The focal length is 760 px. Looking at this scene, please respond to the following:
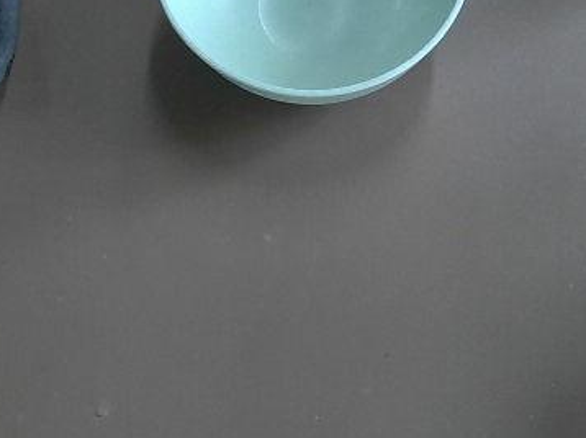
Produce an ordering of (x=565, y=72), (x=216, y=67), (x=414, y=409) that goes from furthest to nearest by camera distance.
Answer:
(x=565, y=72), (x=414, y=409), (x=216, y=67)

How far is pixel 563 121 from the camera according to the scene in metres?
0.351

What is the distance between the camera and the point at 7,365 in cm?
34.1

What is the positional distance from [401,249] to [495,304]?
4.8cm

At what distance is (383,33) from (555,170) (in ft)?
0.336

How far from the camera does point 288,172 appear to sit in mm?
352

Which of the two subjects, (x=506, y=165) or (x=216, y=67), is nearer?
(x=216, y=67)

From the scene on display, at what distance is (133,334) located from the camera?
342mm

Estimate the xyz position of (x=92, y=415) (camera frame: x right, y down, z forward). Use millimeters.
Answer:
(-86, 85, 336)

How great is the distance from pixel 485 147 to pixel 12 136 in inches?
8.77

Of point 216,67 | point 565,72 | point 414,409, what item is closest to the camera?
point 216,67

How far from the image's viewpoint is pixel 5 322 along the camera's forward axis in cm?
34.5

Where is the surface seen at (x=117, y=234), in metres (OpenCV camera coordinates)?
(-0.080, 0.007, 0.350)

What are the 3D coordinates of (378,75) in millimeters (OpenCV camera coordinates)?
(37, -62, 324)

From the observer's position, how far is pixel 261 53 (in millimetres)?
349

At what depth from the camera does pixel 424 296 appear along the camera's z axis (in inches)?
13.37

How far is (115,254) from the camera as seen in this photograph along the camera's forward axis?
348mm

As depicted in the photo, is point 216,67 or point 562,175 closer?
point 216,67

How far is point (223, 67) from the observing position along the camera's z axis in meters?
0.303

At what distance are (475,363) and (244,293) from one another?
0.348 ft

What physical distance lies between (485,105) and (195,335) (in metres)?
0.171

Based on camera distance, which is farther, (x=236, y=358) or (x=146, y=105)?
(x=146, y=105)

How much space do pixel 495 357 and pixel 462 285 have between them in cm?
3.4
